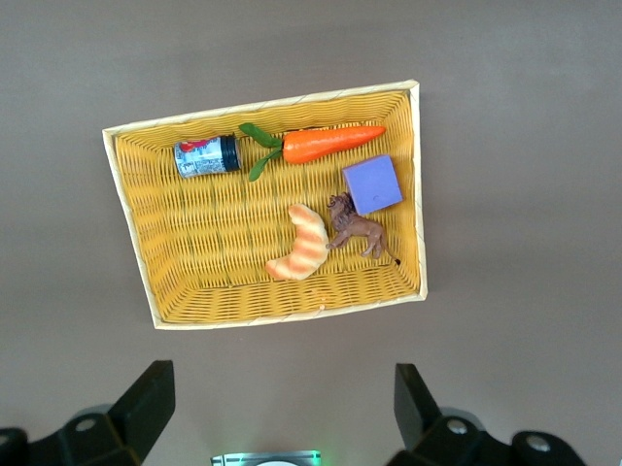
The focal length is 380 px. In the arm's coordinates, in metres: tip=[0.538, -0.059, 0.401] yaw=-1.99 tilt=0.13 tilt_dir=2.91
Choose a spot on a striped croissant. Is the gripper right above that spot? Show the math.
Striped croissant: pixel (309, 252)
Going straight down, the gripper lands at: (296, 212)
Offset right in the image ≈ 0.018 m
Offset up in the image ≈ -0.055 m
Image right, in the arm's axes = (cos(yaw), sin(yaw)) = (cos(-1.99), sin(-1.99)) = (-0.407, -0.913)
Image up, in the arm's axes = (-sin(yaw), cos(yaw)) = (0.913, -0.407)
Move = offset right * image right + offset up * image up = 0.018 * (-0.407, -0.913) + (-0.055) * (0.913, -0.407) = (-0.058, 0.006) m
Target = tip + move = (0.538, -0.059) + (-0.058, 0.006) = (0.480, -0.053) m
Length of the move = sqrt((-0.058)^2 + 0.006^2) = 0.058 m
Lined up (within 0.02 m)? 0.058 >= 0.02, so no
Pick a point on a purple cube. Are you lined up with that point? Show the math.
Purple cube: pixel (370, 179)
Going straight down, the gripper lands at: (296, 212)
Offset right in the image ≈ 0.096 m
Offset up in the image ≈ 0.049 m
Image right, in the arm's axes = (cos(yaw), sin(yaw)) = (cos(-1.99), sin(-1.99)) = (-0.407, -0.913)
Image up, in the arm's axes = (-sin(yaw), cos(yaw)) = (0.913, -0.407)
Move = offset right * image right + offset up * image up = 0.096 * (-0.407, -0.913) + 0.049 * (0.913, -0.407) = (0.006, -0.108) m
Target = tip + move = (0.538, -0.059) + (0.006, -0.108) = (0.544, -0.167) m
Length of the move = sqrt(0.006^2 + (-0.108)^2) = 0.108 m
Lined up (within 0.02 m)? 0.108 >= 0.02, so no
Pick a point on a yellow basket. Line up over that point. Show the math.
Yellow basket: pixel (206, 232)
Going straight down, the gripper lands at: (296, 212)
Offset right in the image ≈ -0.133 m
Offset up in the image ≈ -0.032 m
Image right, in the arm's axes = (cos(yaw), sin(yaw)) = (cos(-1.99), sin(-1.99)) = (-0.407, -0.913)
Image up, in the arm's axes = (-sin(yaw), cos(yaw)) = (0.913, -0.407)
Move = offset right * image right + offset up * image up = -0.133 * (-0.407, -0.913) + (-0.032) * (0.913, -0.407) = (0.025, 0.134) m
Target = tip + move = (0.538, -0.059) + (0.025, 0.134) = (0.563, 0.075) m
Length of the move = sqrt(0.025^2 + 0.134^2) = 0.136 m
Lined up already (within 0.02 m)? 0.136 >= 0.02, so no
